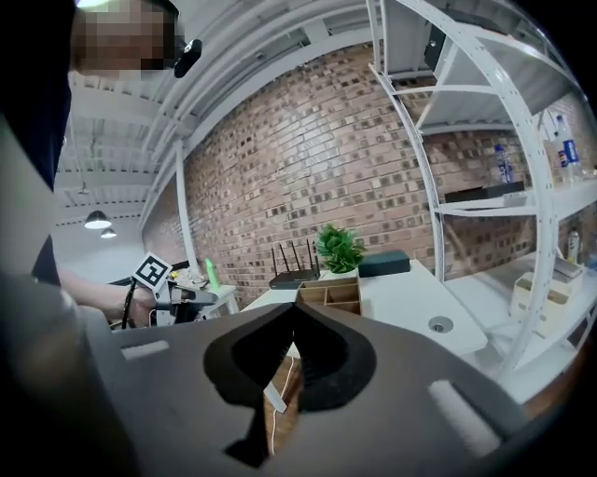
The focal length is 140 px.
| estimated depth of pixel column 262, row 146 | 0.928 meters. |
| pixel column 172, row 225 → pixel column 242, row 227 length | 1.725 meters. |
| how much farther pixel column 242, row 227 is than pixel column 295, row 262 | 0.159 meters. |
| pixel column 182, row 282 z distance from camera | 0.731 meters. |
